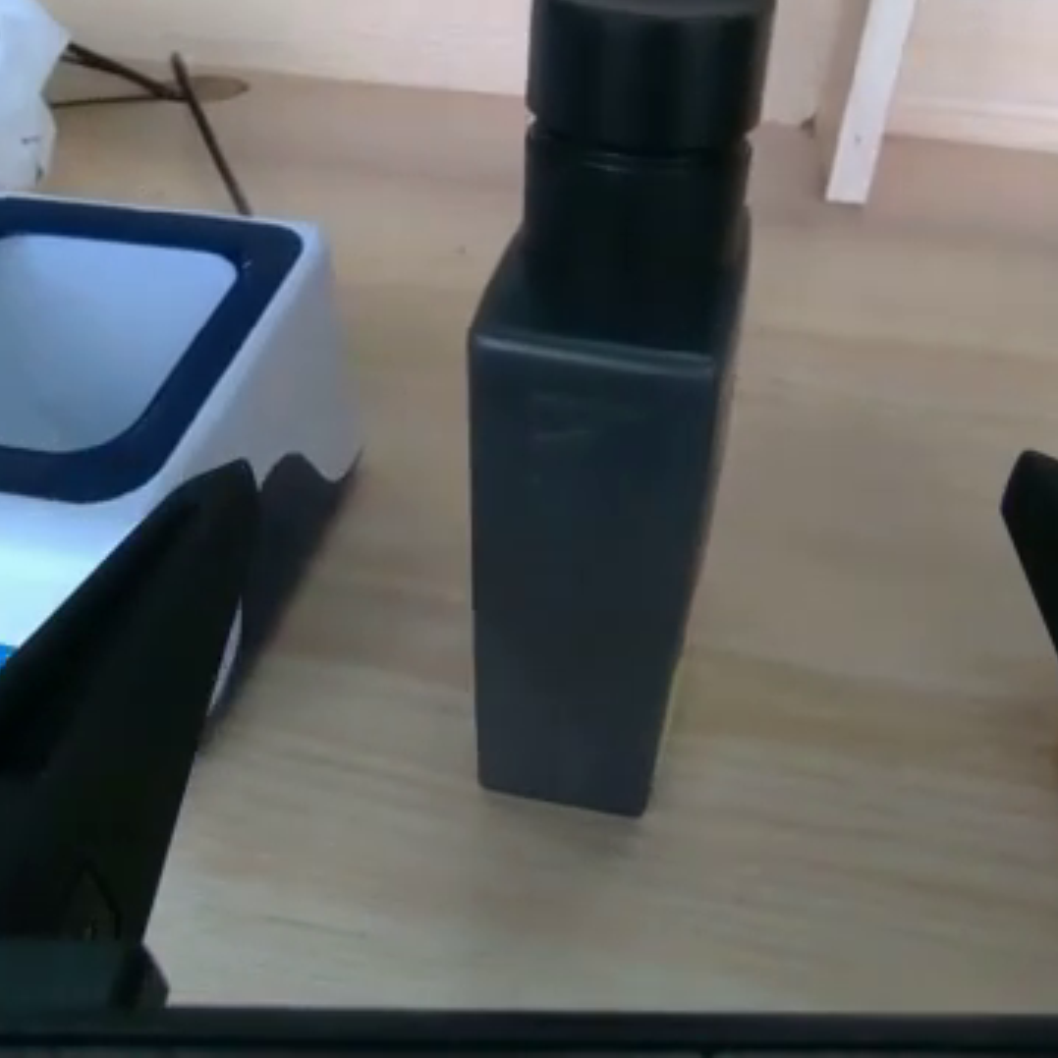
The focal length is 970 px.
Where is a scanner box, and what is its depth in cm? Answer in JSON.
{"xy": [89, 346], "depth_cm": 19.9}
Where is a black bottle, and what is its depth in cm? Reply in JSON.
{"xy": [608, 322], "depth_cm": 12.4}
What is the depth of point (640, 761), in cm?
17.3
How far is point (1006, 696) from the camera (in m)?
0.216
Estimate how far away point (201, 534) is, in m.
0.106
